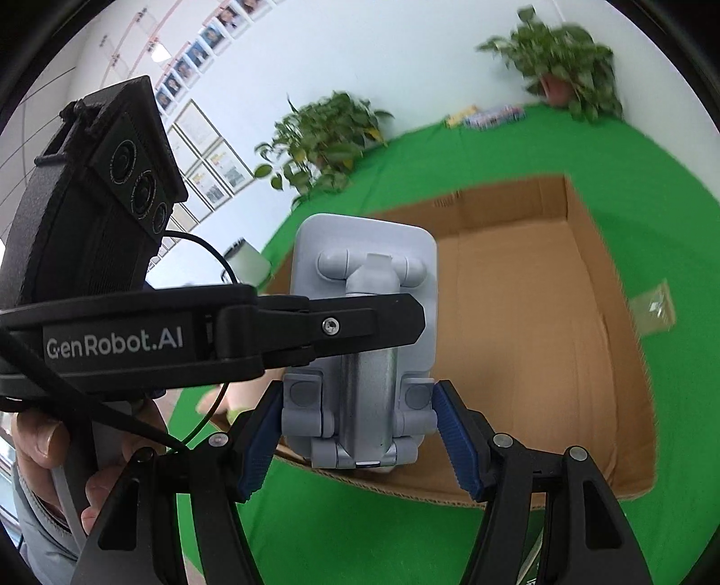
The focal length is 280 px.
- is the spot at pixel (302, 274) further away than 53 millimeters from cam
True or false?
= true
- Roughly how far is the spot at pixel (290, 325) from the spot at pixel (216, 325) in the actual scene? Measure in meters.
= 0.022
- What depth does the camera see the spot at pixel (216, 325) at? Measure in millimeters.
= 61
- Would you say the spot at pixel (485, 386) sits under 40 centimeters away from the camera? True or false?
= true
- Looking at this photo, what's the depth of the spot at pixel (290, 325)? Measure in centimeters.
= 7.7
